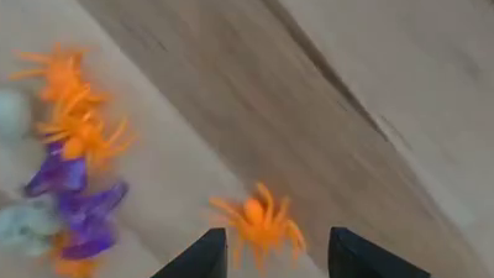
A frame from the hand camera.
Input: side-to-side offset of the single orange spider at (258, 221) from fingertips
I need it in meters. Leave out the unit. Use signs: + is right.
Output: -0.006
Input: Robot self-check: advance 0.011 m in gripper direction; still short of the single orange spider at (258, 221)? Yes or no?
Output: yes
